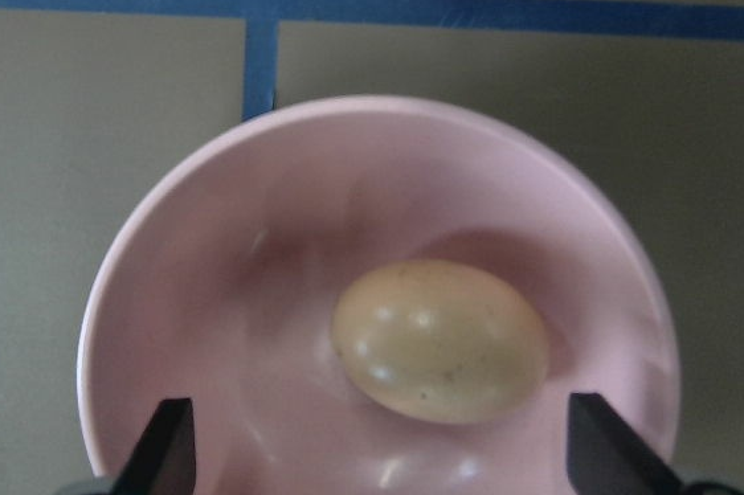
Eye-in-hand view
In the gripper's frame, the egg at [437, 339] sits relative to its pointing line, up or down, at 2.0 cm up.
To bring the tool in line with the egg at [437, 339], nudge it right.
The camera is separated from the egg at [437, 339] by 15.5 cm.
